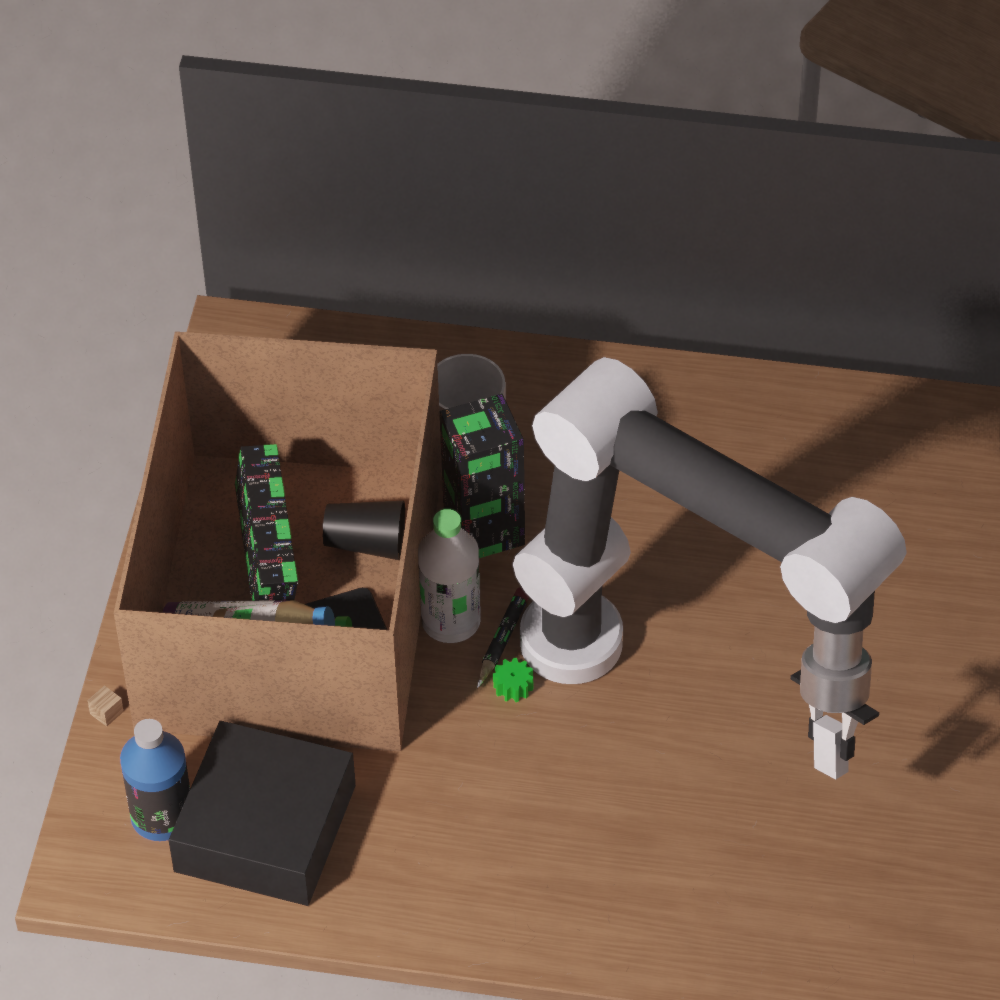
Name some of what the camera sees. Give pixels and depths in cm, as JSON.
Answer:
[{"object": "marker", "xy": [503, 633], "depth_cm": 384.8}, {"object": "cup", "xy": [366, 527], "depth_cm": 388.7}]

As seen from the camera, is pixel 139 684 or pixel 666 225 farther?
pixel 666 225

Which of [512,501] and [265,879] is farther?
[512,501]

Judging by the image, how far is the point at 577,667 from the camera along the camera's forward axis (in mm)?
3797

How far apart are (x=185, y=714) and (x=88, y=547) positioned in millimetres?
1296

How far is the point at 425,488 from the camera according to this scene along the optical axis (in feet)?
12.568

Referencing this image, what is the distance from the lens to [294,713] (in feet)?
12.246

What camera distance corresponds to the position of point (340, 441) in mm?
3984

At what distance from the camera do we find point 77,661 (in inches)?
192.40

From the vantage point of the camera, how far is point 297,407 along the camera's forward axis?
3943mm

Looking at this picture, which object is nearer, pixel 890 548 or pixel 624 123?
pixel 890 548

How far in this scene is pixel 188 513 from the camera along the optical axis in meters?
3.979

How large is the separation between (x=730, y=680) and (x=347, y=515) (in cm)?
47.7

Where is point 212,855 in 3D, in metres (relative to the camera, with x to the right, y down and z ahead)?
(-0.306, 0.379, 3.622)

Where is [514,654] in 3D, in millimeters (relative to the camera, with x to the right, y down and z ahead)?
(16, 175, 3850)

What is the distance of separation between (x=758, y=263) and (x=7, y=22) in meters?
2.047

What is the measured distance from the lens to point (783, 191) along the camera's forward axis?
13.081 feet

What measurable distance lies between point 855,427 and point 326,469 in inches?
24.86
